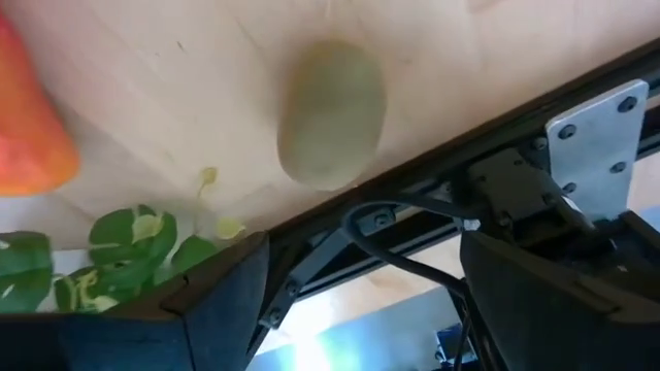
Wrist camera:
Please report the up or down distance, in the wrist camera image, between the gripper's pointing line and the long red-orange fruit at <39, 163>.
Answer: up: 1.5 cm
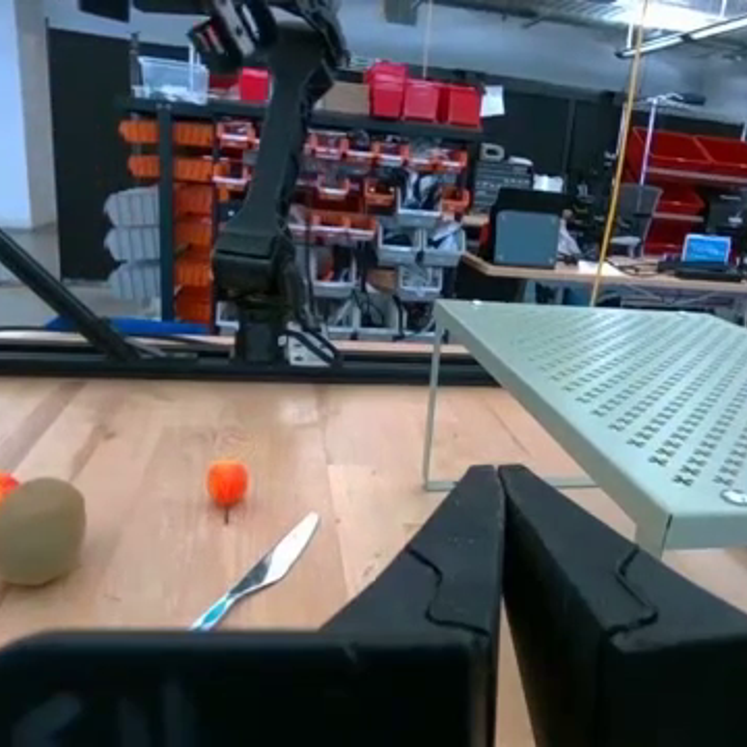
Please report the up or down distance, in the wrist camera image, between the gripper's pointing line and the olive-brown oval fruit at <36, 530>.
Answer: down: 15.1 cm
